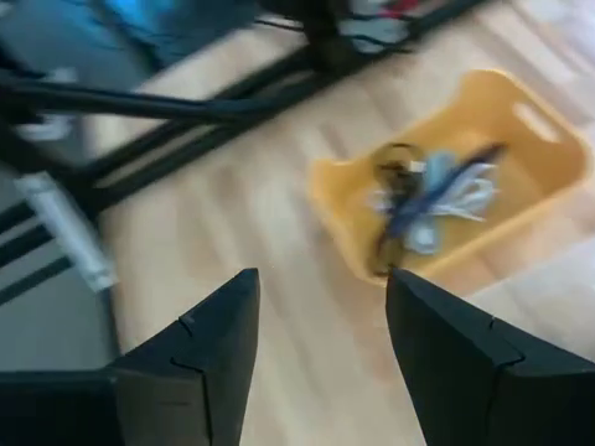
you're the gripper. is the yellow bin at (496, 113) less than 20 cm from your fingertips? Yes or no?
no
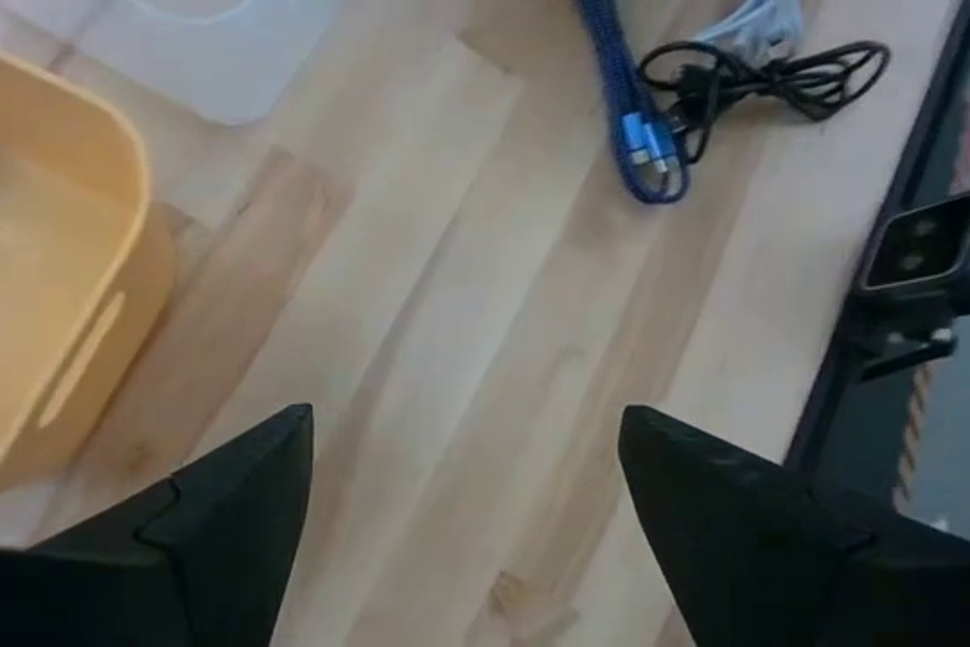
you're the gripper. is the yellow bin at (8, 257) less than 10 cm from your fingertips? Yes or no?
no
